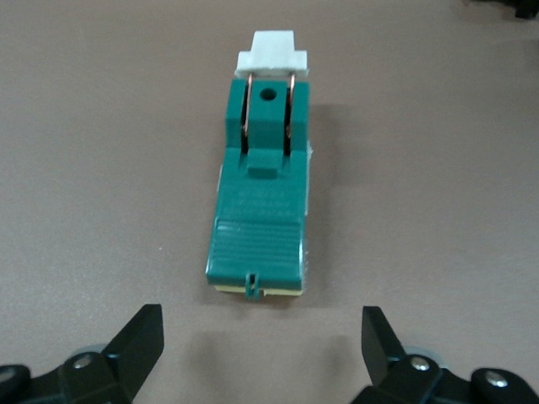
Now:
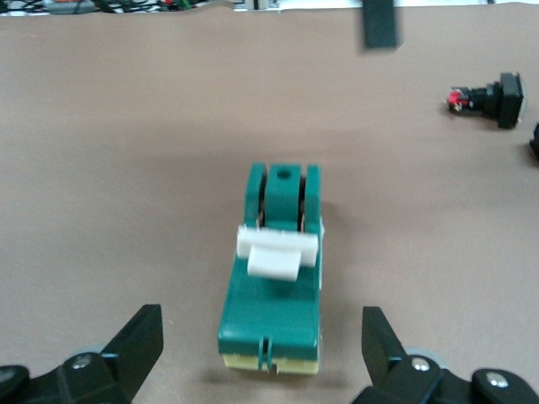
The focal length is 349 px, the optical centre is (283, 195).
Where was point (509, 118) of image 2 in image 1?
[531, 4]
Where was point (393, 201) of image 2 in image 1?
[386, 112]
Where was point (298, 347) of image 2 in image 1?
[284, 281]
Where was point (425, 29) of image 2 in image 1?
out of view
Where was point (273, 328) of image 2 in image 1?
[259, 264]
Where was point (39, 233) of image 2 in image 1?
[7, 154]
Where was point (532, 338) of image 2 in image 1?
[503, 259]
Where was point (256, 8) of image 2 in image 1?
out of view
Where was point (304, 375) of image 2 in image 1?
[290, 296]
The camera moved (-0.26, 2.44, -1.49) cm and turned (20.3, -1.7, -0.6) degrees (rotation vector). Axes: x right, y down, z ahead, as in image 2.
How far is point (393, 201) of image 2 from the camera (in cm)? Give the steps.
In image 1: (386, 112)
Lens distortion: small
Without the rotation = (386, 112) rotated by (-20.3, 1.7, 0.6) degrees = (396, 238)
Shift in y = 238 - 201 = 37 px
Pixels from centre = 238 - 195 = 43 px
Depth = (focal length · move down - pixels from centre · move ahead) / shift = (349 · 2.44 - 43 · (-1.49)) / 37 = (851.56 - (-64.07)) / 37 = 915.63 / 37 = 24.7 cm
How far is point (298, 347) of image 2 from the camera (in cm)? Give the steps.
In image 1: (284, 281)
Lens distortion: small
Without the rotation = (284, 281) rotated by (-20.3, 1.7, 0.6) degrees = (294, 432)
Shift in y = 432 - 347 = 85 px
Pixels from centre = 432 - 195 = 237 px
Depth = (focal length · move down - pixels from centre · move ahead) / shift = (349 · 2.44 - 237 · (-1.49)) / 85 = (851.56 - (-353.13)) / 85 = 1204.69 / 85 = 14.2 cm
